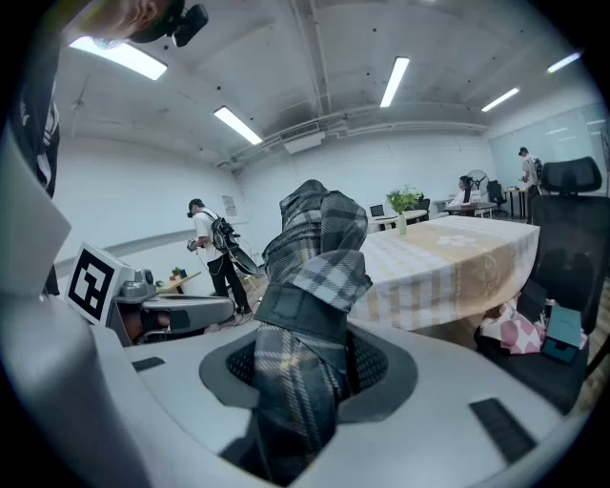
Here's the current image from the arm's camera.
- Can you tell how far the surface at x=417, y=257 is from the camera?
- Estimated at 0.50 meters.
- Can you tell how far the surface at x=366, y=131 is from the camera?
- Estimated at 3.04 meters.
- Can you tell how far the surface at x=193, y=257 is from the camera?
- Estimated at 2.47 meters.
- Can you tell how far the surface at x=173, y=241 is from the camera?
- Estimated at 2.11 meters.
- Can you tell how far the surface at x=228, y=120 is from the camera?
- Estimated at 1.76 meters.
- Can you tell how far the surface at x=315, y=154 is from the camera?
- Estimated at 3.81 meters.
